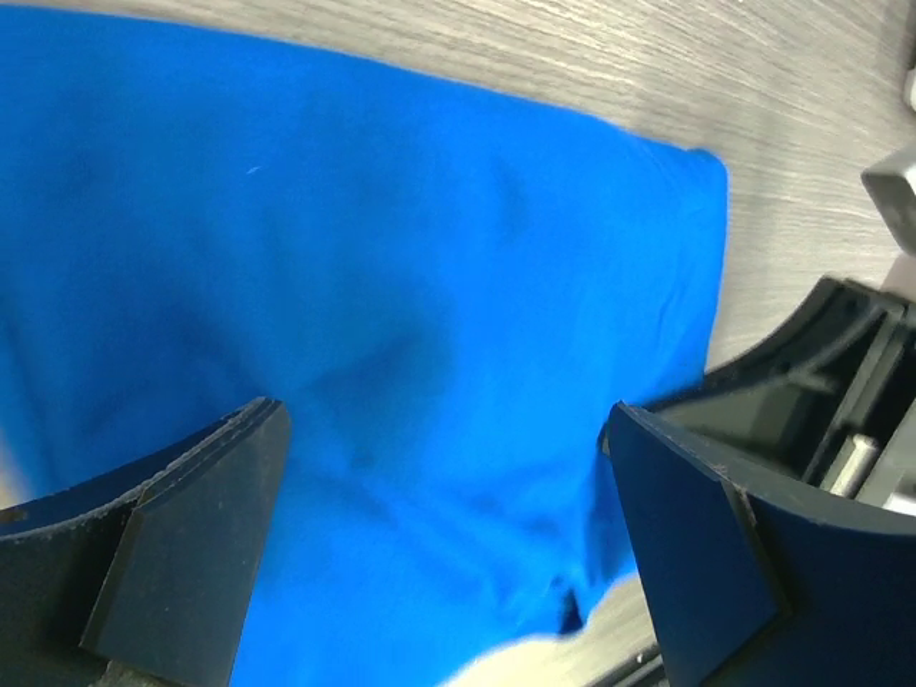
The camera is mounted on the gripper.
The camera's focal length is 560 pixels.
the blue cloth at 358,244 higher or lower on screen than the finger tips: Higher
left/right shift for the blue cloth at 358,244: Left: 2.4 cm
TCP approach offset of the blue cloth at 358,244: 4.1 cm
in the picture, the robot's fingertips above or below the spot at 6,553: Above
